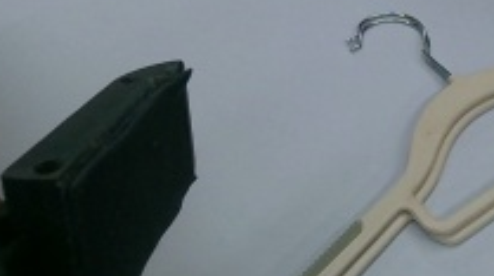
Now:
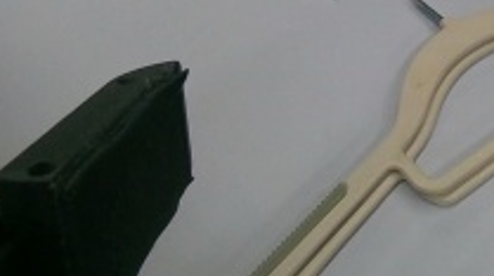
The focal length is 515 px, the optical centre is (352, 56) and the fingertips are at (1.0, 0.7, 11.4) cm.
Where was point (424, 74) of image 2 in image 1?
[433, 124]
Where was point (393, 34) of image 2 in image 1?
[405, 88]
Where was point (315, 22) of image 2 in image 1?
[332, 74]
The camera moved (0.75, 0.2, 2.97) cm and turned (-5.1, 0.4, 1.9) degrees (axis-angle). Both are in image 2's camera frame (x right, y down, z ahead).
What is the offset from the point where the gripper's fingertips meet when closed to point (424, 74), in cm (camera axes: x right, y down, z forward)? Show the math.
In image 1: (433, 124)
Lens distortion: small
Without the rotation = (433, 124) rotated by (5.1, -0.4, -1.9) degrees = (430, 75)
Parallax in x = 430 - 424 = 6 px, too small to triangulate
Depth by eye ≈ 26.0 cm
Right of the camera = (x - centre x) · depth / focal length = (424 - 352) · 26.0 / 515 = 3.6 cm
Down from the camera = (y - centre y) · depth / focal length = (74 - 56) · 26.0 / 515 = 0.9 cm
Offset = (right, down, depth) - fingertips = (3.6, 0.9, 26.0) - (1.0, 0.7, 11.4) = (2.6, 0.2, 14.6) cm
Between the fingers? no
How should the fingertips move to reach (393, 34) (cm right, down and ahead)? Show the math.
In image 1: (405, 88)
Lens distortion: small
Without the rotation = (405, 88) rotated by (5.1, -0.4, -1.9) degrees = (402, 40)
Parallax in x = 402 - 393 = 9 px, too small to triangulate
Depth by eye ≈ 28.5 cm
Right of the camera = (x - centre x) · depth / focal length = (393 - 352) · 28.5 / 515 = 2.3 cm
Down from the camera = (y - centre y) · depth / focal length = (34 - 56) · 28.5 / 515 = -1.2 cm
Offset = (right, down, depth) - fingertips = (2.3, -1.2, 28.5) - (1.0, 0.7, 11.4) = (1.3, -1.9, 17.1) cm
Between the fingers? no
